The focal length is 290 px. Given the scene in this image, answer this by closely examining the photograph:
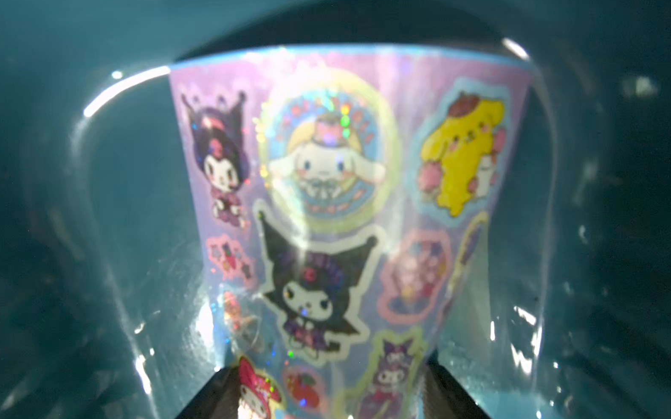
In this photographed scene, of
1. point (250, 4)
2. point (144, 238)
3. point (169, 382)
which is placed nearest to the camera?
point (250, 4)

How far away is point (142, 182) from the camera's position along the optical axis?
0.07m

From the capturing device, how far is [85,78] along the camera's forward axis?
0.202 feet

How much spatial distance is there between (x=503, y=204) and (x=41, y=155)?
0.12m

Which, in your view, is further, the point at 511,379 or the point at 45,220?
the point at 511,379

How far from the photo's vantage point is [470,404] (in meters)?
0.08

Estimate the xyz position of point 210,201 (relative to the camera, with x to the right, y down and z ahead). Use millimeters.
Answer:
(-33, -2, 73)

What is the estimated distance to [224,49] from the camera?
65 millimetres

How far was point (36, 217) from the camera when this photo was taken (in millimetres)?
71

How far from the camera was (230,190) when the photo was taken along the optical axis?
0.231 feet

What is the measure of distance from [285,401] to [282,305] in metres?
0.03

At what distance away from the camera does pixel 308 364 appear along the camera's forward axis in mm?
80

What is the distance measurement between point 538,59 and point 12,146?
0.12 meters

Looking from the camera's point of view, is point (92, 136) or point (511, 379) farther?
point (511, 379)

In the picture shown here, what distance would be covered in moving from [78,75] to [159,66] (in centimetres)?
1.7

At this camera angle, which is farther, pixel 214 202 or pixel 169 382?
pixel 169 382

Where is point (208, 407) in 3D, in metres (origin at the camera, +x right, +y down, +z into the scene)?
(-0.034, 0.050, 0.074)

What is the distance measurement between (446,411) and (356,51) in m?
0.09

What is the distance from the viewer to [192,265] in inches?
3.39

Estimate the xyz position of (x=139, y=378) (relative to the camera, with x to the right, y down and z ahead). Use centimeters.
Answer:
(-7.2, 5.8, 10.0)

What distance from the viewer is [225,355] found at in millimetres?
90

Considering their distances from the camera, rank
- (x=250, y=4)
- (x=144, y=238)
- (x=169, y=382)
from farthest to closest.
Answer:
(x=169, y=382), (x=144, y=238), (x=250, y=4)

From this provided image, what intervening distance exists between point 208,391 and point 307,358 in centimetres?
3.0
